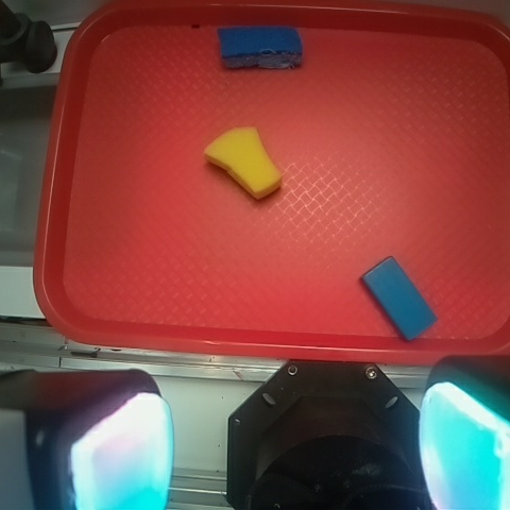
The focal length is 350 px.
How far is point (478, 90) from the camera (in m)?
0.298
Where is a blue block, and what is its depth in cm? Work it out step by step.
Pixel: (400, 298)
Endpoints: (375, 265), (423, 332)
Apparent size = √((423 - 375)² + (332 - 265)²) = 82 px
Physical size ≈ 6.3 cm
Depth = focal length × physical size / apparent size = 350 × 6.3 / 82 = 26.9 cm
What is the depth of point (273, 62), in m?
0.300
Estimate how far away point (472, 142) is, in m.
0.294
